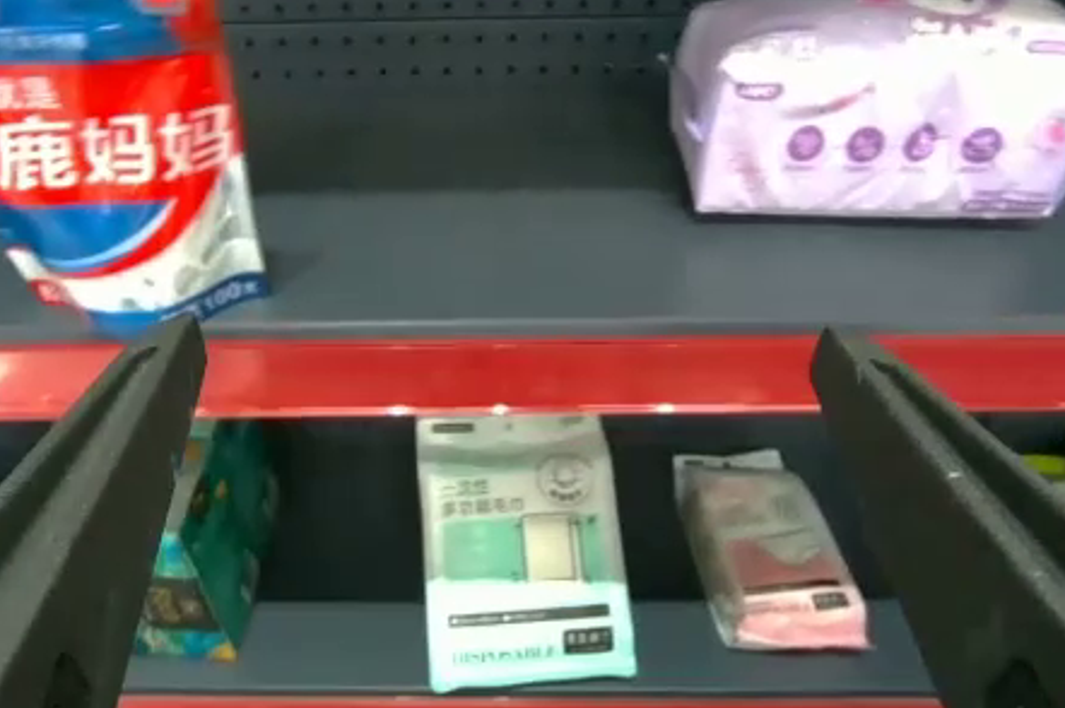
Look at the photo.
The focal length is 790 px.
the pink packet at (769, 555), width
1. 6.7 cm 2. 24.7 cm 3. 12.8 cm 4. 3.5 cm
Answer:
3
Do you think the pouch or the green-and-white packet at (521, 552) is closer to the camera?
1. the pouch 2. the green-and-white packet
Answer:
1
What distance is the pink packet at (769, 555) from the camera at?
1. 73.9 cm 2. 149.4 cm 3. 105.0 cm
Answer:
1
